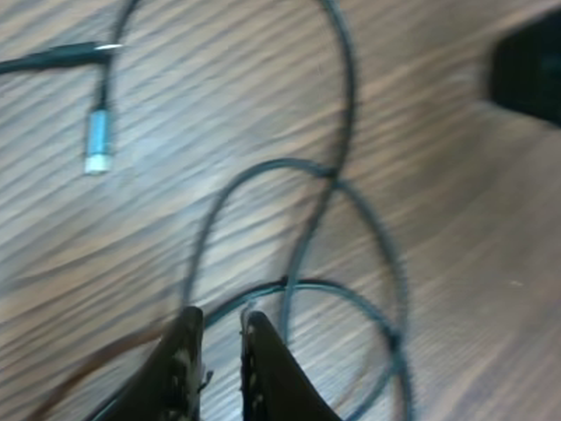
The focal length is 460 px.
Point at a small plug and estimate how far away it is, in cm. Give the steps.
Location: (98, 157)
Endpoints: (97, 109), (97, 174)
Span in pixels = 174 - 109 = 65 px
Physical span ≈ 3.0 cm
Distance = focal length · physical span / span in pixels = 460 · 3.0 / 65 = 21.2 cm
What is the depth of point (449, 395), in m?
0.242
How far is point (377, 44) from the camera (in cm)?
25.7
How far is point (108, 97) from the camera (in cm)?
21.9
